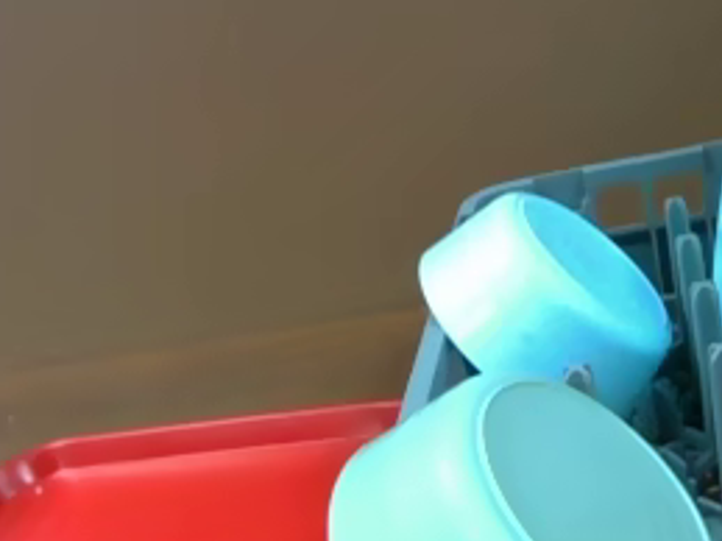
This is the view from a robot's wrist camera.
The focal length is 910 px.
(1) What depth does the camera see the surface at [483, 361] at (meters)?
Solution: 0.354 m
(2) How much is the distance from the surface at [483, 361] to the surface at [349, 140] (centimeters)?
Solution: 30.1 cm
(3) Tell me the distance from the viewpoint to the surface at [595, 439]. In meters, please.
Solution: 0.264 m
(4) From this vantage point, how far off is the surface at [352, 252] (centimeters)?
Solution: 65.4 cm
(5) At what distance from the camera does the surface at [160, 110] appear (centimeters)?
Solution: 64.7 cm
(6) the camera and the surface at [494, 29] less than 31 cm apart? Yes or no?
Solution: No
